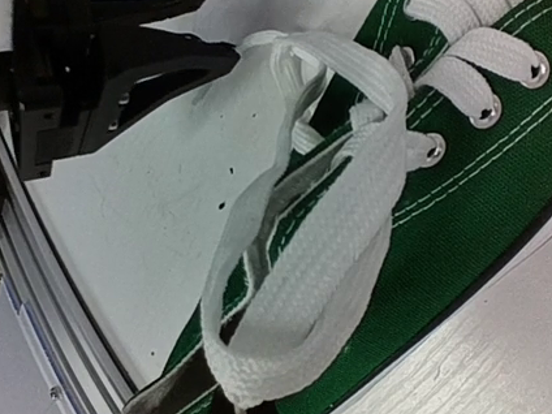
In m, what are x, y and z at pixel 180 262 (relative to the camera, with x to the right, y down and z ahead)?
(-0.051, 0.030, 0.234)

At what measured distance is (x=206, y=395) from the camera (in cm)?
14.0

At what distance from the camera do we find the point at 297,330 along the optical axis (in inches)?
3.33

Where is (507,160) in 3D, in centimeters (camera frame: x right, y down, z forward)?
(6.1, -1.1, 10.7)

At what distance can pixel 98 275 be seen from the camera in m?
0.285

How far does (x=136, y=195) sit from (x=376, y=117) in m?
0.187

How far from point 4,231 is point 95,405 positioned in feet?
0.653

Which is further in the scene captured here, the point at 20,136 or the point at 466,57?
the point at 20,136

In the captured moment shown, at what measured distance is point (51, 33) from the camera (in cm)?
12.8

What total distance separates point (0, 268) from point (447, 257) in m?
0.409

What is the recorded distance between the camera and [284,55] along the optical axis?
18.4cm

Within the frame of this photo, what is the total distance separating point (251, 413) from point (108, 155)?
0.233 meters

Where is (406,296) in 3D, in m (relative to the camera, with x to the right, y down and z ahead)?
(0.038, 0.026, 0.124)

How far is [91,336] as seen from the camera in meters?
0.283

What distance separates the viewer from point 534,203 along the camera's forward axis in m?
0.108

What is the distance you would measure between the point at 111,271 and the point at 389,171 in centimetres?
22.8

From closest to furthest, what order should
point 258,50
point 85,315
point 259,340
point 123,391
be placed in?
point 259,340, point 258,50, point 123,391, point 85,315

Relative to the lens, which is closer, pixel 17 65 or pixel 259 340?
pixel 259 340

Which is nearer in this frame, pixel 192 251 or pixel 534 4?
pixel 534 4

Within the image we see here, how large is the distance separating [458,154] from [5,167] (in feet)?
1.325

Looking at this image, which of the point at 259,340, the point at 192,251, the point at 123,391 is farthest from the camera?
the point at 123,391

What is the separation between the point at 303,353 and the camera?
0.279 ft

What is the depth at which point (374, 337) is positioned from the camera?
13.1 cm
